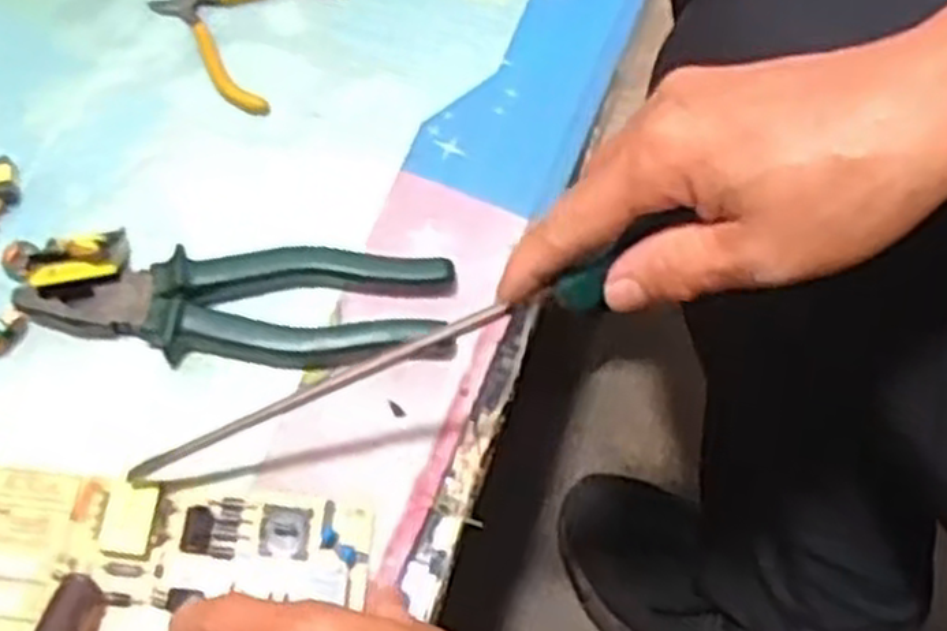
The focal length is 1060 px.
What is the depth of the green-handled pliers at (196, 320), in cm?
48.8
